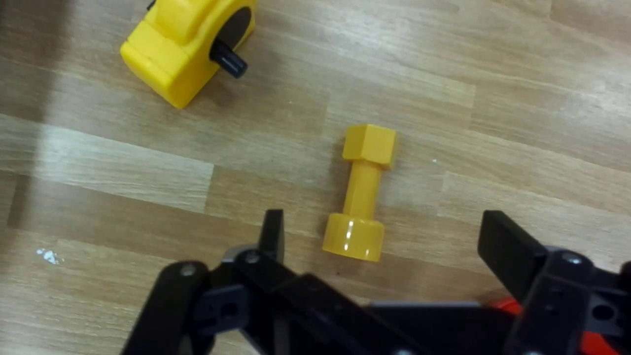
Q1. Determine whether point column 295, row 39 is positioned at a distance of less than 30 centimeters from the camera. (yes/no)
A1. Yes

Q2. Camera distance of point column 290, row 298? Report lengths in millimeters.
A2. Looks like 90 millimeters.

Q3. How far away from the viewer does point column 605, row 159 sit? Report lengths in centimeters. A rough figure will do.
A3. The depth is 23 centimeters.

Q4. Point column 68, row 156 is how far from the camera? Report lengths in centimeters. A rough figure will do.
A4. I'd say 19 centimeters.

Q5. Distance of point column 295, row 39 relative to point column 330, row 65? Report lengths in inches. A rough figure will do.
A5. 1 inch or so.

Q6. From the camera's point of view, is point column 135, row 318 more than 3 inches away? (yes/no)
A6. Yes

